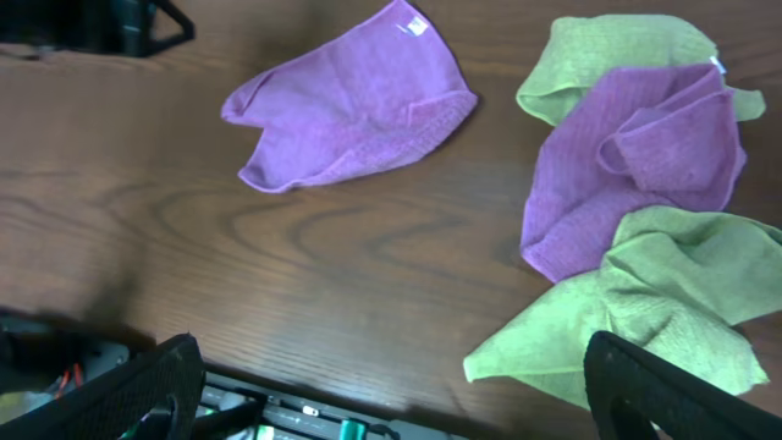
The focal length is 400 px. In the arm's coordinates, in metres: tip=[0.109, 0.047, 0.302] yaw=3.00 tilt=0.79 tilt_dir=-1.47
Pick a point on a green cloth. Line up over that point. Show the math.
Green cloth: pixel (686, 280)
Going straight down, the gripper lands at: (463, 357)
Offset right in the image ~ 0.190 m
Offset up in the image ~ 0.062 m
Image right, in the arm's axes = (cos(yaw), sin(yaw)) = (cos(3.00), sin(3.00)) = (-0.990, 0.141)
Image up, in the arm's axes = (-sin(yaw), cos(yaw)) = (-0.141, -0.990)
Move = offset right * image right + offset up * image up = 0.190 * (-0.990, 0.141) + 0.062 * (-0.141, -0.990) = (-0.197, -0.035) m
New position = tip + move = (0.109, 0.047) + (-0.197, -0.035) = (-0.088, 0.012) m
Length of the move = sqrt((-0.197)**2 + (-0.035)**2) = 0.200 m
Lined up to begin with (within 0.02 m)? 0.200 >= 0.02, so no
